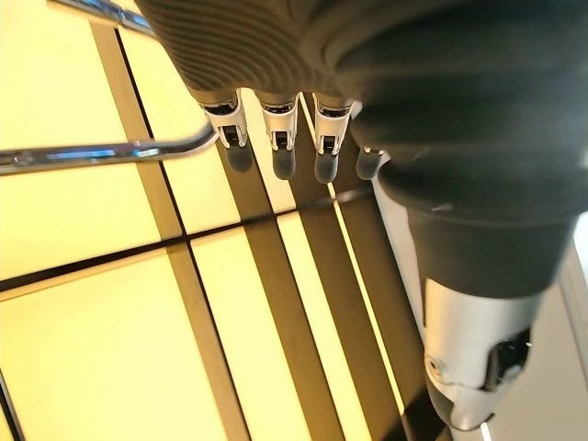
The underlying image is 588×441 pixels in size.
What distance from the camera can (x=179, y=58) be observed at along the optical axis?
0.083 meters

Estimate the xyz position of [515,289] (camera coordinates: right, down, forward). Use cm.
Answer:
(5.1, 1.3, 6.7)

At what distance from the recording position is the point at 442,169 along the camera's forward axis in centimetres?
6.1

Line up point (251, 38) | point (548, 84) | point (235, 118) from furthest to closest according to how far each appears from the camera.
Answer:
point (235, 118), point (251, 38), point (548, 84)

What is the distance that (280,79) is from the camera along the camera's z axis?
0.084 m

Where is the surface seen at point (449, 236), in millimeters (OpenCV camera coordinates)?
(34, 0, 65)

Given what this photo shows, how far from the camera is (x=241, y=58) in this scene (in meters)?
0.077

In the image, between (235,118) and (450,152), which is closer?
(450,152)

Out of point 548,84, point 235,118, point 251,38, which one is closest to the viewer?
point 548,84

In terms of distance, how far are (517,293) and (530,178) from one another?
0.095ft

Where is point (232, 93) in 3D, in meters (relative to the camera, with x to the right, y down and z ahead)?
(-0.023, -0.049, 0.100)

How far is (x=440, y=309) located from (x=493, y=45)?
0.195ft

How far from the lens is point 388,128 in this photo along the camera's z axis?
6.4 cm

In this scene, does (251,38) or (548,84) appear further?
(251,38)

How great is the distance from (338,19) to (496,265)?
0.202ft

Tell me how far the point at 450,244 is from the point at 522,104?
30 millimetres

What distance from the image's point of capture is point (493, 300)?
0.230ft

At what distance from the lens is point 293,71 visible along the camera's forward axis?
0.259 ft

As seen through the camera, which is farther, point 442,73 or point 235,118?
point 235,118

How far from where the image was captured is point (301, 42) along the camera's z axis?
6.8cm

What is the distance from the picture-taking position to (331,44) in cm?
6.4

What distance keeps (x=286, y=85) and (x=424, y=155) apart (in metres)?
0.049
